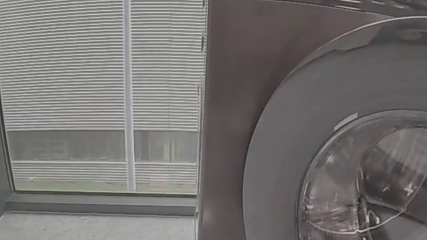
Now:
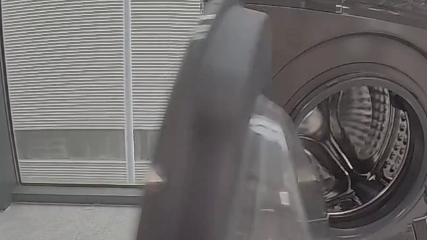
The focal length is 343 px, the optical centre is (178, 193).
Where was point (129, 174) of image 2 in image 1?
[129, 178]
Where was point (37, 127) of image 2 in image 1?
[37, 128]
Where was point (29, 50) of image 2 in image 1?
[28, 51]
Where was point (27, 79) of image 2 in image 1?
[27, 79]
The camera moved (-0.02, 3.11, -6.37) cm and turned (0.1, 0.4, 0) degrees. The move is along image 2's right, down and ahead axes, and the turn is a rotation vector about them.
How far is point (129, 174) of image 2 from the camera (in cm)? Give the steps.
Match in image 1: (129, 178)
Lens distortion: small
Without the rotation = (129, 178) rotated by (-0.1, -0.4, 0) degrees = (127, 179)
Shift in y = 179 - 174 = 5 px, too small to triangulate
Estimated depth ≈ 143.2 cm
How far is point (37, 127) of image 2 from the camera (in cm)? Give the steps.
Match in image 1: (37, 128)
Lens distortion: too large to triangulate
Estimated depth ≈ 135.5 cm
